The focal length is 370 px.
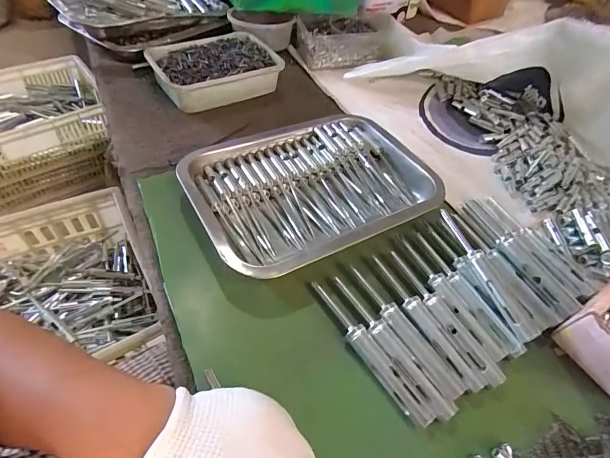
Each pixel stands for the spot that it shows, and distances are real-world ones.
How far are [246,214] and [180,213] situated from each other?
68 millimetres

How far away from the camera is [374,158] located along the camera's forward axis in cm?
47.3

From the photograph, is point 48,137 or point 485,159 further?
point 48,137

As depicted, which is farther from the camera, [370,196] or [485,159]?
[485,159]

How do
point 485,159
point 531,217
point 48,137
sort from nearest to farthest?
1. point 531,217
2. point 485,159
3. point 48,137

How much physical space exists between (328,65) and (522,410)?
550mm

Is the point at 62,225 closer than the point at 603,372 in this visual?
No

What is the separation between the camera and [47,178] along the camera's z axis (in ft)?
3.36

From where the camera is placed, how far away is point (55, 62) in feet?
3.54

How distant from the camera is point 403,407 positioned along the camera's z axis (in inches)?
11.36

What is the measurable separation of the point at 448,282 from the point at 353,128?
233mm

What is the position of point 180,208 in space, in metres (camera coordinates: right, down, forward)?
(-0.133, -0.021, 0.398)

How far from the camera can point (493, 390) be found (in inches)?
12.18

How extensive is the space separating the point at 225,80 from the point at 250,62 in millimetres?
64

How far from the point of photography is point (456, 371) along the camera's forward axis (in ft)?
1.01

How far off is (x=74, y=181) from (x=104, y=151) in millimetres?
125

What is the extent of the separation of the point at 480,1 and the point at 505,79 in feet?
1.26

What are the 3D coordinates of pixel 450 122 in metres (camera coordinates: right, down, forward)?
(0.219, -0.161, 0.564)

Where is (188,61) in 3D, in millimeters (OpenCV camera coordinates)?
(-163, -233, 520)

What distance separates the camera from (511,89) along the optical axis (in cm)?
59.0

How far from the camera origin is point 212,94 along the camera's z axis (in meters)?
0.52

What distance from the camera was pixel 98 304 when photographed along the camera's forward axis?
27.47 inches

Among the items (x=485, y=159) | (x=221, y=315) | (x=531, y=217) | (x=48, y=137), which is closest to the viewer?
(x=221, y=315)
